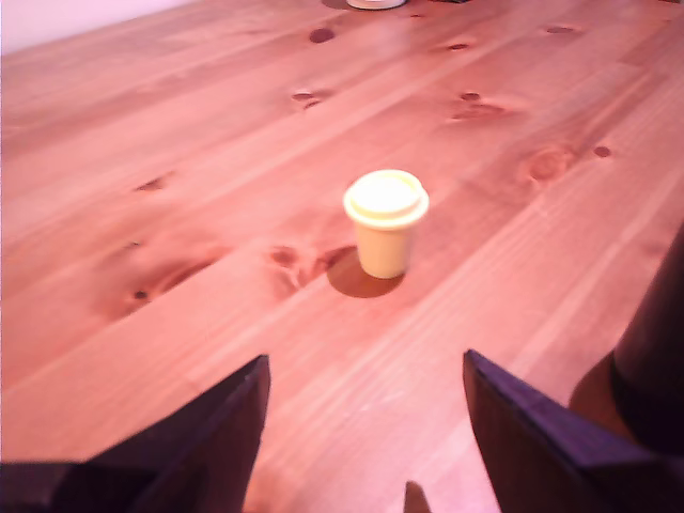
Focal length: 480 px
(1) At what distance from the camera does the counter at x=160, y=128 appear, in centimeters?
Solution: 34.7
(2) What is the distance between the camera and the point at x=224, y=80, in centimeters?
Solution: 40.8
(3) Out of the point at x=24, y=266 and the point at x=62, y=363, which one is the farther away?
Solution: point at x=24, y=266
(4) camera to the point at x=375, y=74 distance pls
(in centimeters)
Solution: 40.7
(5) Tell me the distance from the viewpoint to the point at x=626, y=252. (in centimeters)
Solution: 23.6
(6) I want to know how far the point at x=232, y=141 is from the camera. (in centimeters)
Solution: 33.1
